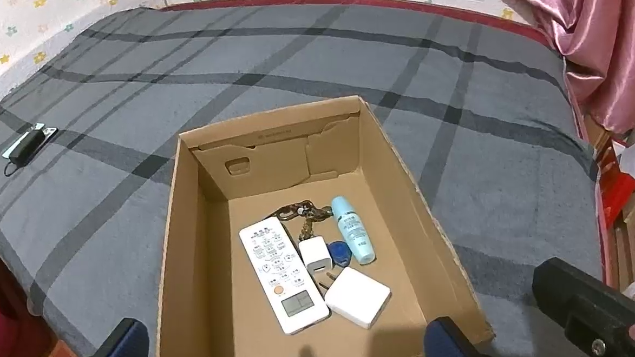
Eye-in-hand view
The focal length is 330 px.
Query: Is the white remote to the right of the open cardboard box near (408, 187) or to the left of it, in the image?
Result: Left
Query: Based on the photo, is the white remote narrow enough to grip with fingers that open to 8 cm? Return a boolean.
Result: True
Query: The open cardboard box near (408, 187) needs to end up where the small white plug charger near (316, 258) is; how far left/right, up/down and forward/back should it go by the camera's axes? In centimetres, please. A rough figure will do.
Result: 8 cm to the left, 7 cm down and 6 cm forward
